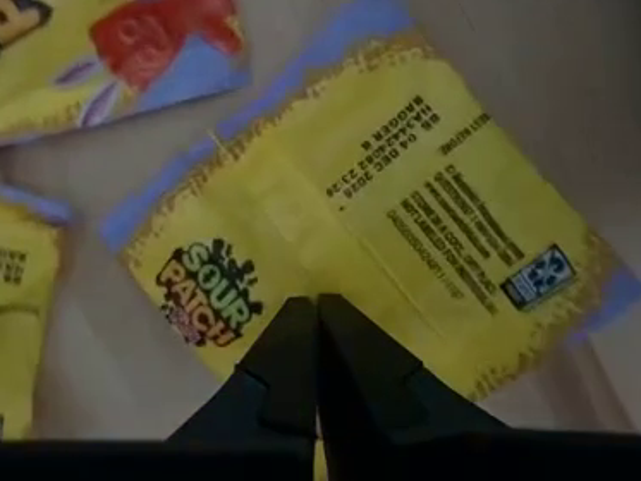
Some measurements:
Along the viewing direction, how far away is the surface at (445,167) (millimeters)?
111
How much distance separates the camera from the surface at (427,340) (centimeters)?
11.9
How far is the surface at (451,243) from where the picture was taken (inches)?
4.5
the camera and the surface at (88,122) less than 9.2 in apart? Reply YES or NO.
YES
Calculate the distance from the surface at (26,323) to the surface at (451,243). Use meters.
0.091
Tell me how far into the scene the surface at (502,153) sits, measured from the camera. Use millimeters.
113
